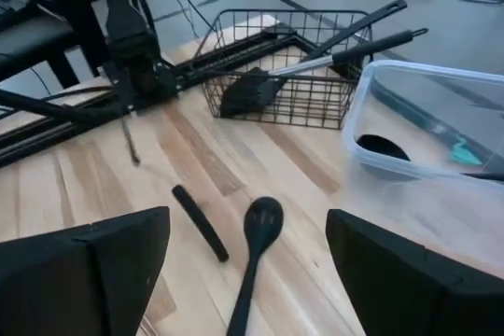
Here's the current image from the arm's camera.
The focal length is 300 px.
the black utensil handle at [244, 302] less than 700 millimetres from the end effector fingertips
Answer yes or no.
yes

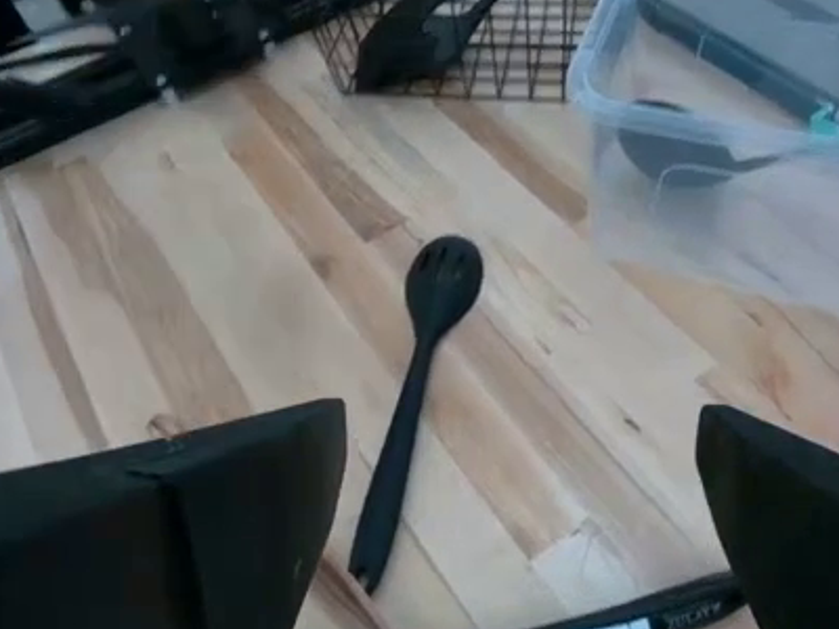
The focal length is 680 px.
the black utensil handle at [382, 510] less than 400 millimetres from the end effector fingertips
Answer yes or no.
yes

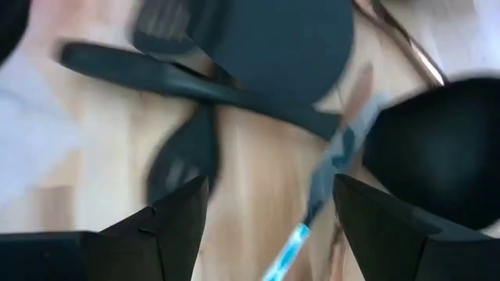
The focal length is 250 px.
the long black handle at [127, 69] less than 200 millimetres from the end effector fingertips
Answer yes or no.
yes

